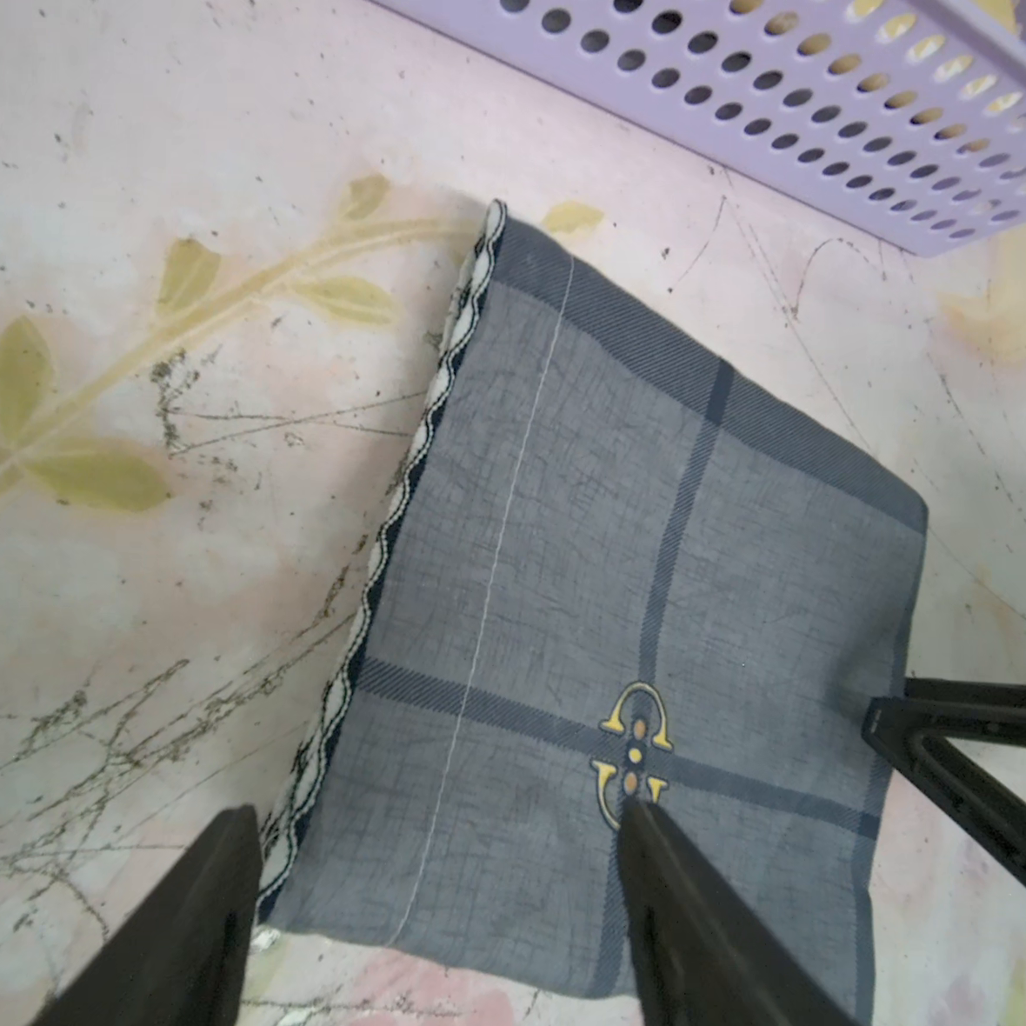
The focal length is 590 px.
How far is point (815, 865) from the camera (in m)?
0.206
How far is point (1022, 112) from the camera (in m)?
0.197
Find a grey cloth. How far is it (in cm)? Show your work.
Location: (643, 527)
Endpoints: (557, 991), (760, 388)
Apparent size = sqrt((760 - 557)**2 + (991 - 388)**2) = 636 px
Actual size ~ 19.1 cm
Distance = focal length * actual size / apparent size = 590 * 19.1 / 636 = 17.7 cm
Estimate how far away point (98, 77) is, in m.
0.146
